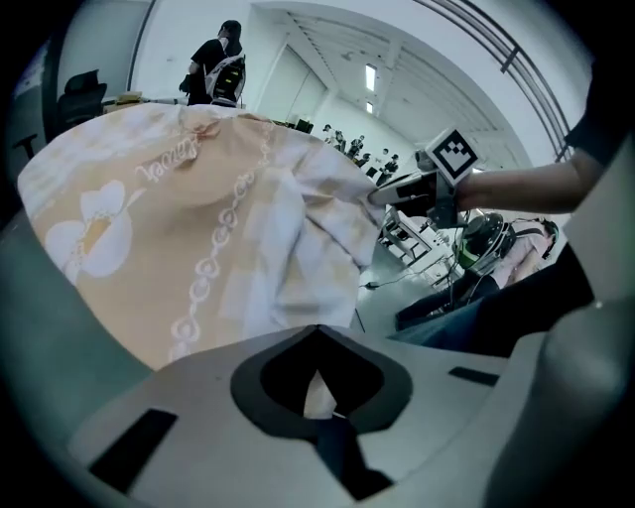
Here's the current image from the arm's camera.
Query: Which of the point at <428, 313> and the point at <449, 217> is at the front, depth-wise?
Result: The point at <449, 217> sits closer.
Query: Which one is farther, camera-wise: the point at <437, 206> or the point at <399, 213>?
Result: The more distant is the point at <399, 213>.
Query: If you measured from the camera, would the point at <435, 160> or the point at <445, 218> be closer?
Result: The point at <435, 160>, by the look of it.
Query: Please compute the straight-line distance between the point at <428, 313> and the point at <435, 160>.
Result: 1.476 m
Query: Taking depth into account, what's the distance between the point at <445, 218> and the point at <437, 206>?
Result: I'd say 0.028 m.
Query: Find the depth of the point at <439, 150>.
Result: Roughly 0.144 m.
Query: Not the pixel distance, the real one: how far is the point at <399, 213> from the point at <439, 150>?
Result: Roughly 2.205 m.
